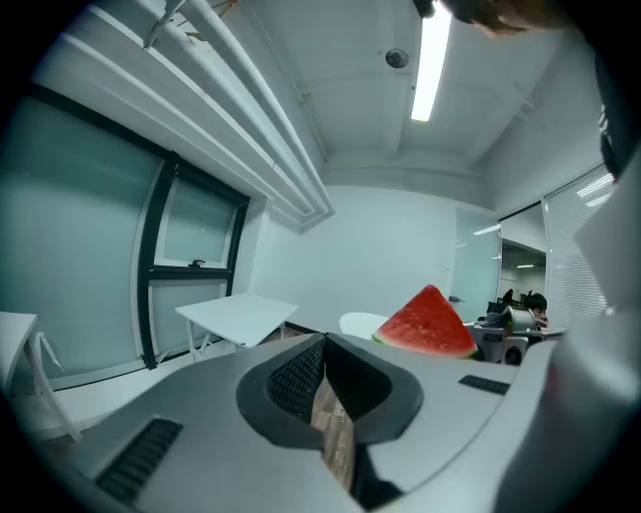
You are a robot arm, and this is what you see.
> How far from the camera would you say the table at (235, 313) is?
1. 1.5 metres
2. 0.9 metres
2.
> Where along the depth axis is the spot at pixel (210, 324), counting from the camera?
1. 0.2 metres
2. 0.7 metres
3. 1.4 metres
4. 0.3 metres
2.
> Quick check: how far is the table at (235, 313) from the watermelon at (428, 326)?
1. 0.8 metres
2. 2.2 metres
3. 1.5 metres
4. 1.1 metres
4.
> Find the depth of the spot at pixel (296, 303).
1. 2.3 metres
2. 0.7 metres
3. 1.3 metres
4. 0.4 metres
1.
